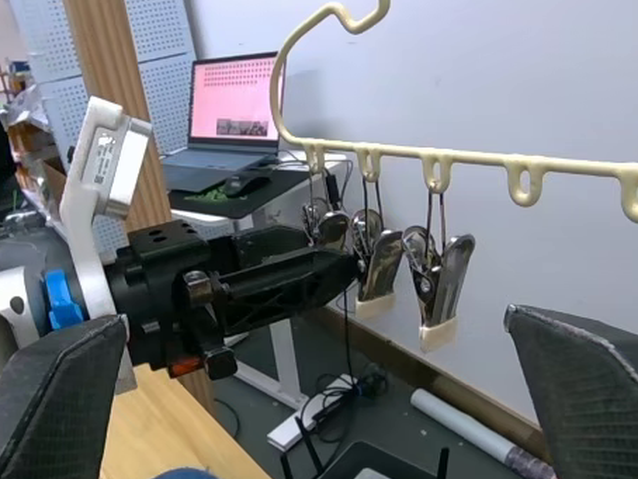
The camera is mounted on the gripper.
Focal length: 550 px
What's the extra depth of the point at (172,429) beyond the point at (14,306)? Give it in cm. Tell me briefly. by 24cm
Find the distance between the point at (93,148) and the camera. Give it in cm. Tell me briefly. 20cm from the camera.
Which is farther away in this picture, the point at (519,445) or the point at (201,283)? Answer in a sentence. That would be the point at (519,445).
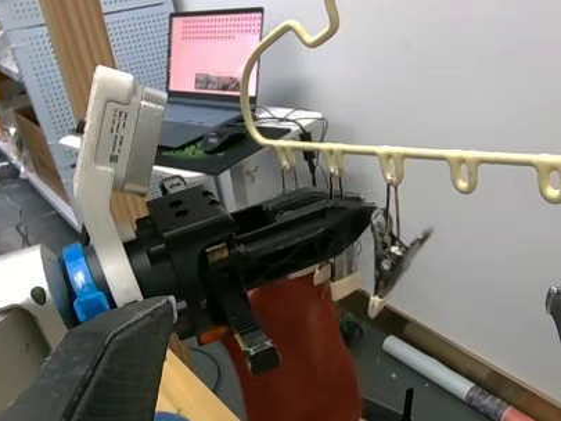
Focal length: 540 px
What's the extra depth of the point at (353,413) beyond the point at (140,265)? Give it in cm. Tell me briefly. by 14cm
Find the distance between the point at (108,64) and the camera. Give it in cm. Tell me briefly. 49cm from the camera.
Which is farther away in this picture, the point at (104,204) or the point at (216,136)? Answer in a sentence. That would be the point at (216,136).
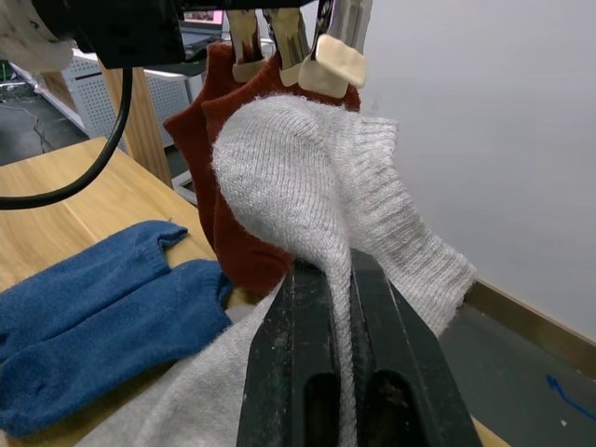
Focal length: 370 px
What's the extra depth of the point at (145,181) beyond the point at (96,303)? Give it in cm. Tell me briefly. by 16cm
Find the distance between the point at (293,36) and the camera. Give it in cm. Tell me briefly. 15cm from the camera.
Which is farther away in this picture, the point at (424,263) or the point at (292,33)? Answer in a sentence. That would be the point at (292,33).
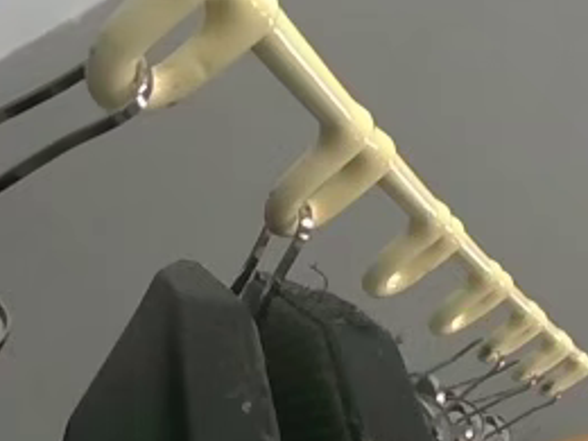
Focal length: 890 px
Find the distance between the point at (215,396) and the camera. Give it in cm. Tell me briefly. 7cm from the camera.
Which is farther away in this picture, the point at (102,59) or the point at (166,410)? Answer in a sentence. That would be the point at (102,59).
